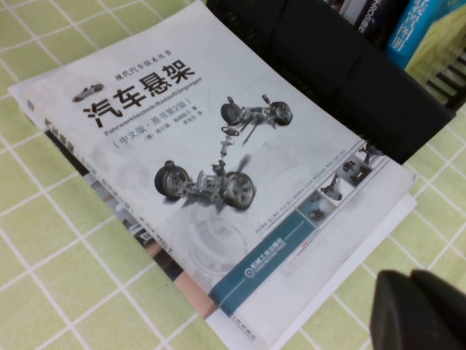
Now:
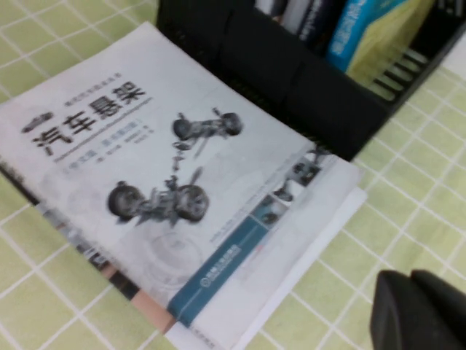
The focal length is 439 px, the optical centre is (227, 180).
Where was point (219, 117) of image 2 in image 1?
[268, 105]
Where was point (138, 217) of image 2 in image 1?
[185, 199]
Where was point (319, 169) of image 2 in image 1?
[370, 170]
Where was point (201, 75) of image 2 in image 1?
[253, 61]
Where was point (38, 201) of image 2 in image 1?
[87, 171]
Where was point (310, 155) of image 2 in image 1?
[361, 154]
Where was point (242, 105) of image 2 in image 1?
[291, 95]
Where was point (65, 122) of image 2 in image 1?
[115, 96]
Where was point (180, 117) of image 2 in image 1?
[229, 102]
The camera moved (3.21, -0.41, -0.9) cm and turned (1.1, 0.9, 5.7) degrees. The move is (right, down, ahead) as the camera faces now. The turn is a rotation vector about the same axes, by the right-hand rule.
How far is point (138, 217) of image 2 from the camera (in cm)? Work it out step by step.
In image 1: (185, 199)
Lens distortion: small
Without the rotation = (185, 199) rotated by (-1.1, -0.9, -5.7) degrees = (181, 212)
Shift in x = 181 - 138 = 43 px
Pixels from centre = 181 - 227 = -46 px
Depth = (focal length · move right - pixels from centre · move ahead) / shift = (439 · 3.21 - (-46) · (-0.9)) / 43 = (1409.19 - 41.4) / 43 = 1367.79 / 43 = 31.8 cm
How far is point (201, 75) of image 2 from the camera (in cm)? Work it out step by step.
In image 1: (253, 61)
Lens distortion: small
Without the rotation = (253, 61) rotated by (-1.1, -0.9, -5.7) degrees = (235, 68)
Shift in x = 235 - 201 = 34 px
Pixels from centre = 235 - 227 = 8 px
Depth = (focal length · move right - pixels from centre · move ahead) / shift = (439 · 3.21 - 8 · (-0.9)) / 34 = (1409.19 - (-7.2)) / 34 = 1416.39 / 34 = 41.7 cm
